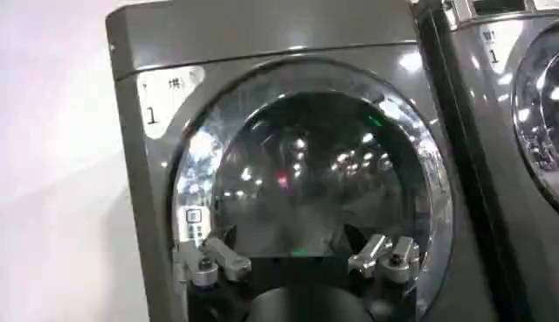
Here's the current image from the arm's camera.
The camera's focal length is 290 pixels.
Looking through the camera, the dryer door located at (306,176) is about 56.5 centimeters away.
The depth of the spot at (417,209) is 57.4 centimeters.
The image puts the spot at (388,83) at a depth of 60.3 centimeters.
Out of the spot at (263,200) and the spot at (545,147), closest to the camera is the spot at (263,200).
The distance between the lens and the spot at (279,250) is 53.7 centimeters.
The depth of the spot at (343,218) is 56.3 centimeters.
The spot at (343,218) and the dryer door located at (306,176) are 11.0 centimeters apart.
